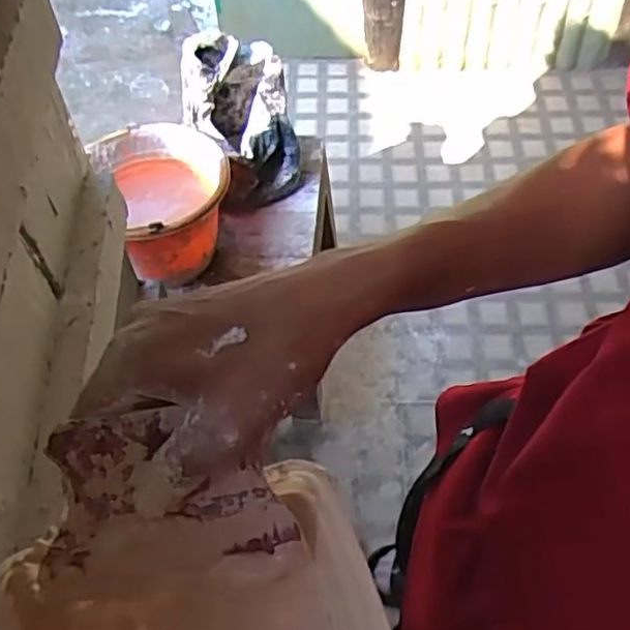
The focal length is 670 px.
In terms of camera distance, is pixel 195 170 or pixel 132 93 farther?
pixel 132 93

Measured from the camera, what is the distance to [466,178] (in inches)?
78.23

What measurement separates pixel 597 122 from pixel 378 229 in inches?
33.20

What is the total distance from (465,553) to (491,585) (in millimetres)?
36

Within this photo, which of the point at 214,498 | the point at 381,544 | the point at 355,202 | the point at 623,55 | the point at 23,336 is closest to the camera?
the point at 214,498

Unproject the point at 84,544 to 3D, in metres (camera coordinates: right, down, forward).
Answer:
(-0.105, 0.105, 0.308)

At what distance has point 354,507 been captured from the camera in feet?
4.78

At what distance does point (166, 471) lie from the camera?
0.28m

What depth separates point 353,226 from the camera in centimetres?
190.9

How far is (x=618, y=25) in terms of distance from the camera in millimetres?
2035

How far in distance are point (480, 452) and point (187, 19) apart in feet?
7.45

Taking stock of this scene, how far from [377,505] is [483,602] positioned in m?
1.13

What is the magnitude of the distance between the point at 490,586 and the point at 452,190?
1708mm

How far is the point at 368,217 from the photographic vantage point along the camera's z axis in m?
1.92

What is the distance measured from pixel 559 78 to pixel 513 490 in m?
2.14

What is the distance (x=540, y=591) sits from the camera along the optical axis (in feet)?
1.04

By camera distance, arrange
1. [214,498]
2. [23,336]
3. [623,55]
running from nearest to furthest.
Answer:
[214,498] < [23,336] < [623,55]

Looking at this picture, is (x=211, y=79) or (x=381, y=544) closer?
(x=211, y=79)

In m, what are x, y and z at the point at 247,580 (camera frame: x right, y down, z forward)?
(-0.033, 0.131, 0.335)

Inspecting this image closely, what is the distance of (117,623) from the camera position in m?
0.34

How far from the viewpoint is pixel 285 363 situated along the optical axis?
0.27 m

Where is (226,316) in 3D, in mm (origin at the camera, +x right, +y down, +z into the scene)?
(-37, 0, 279)
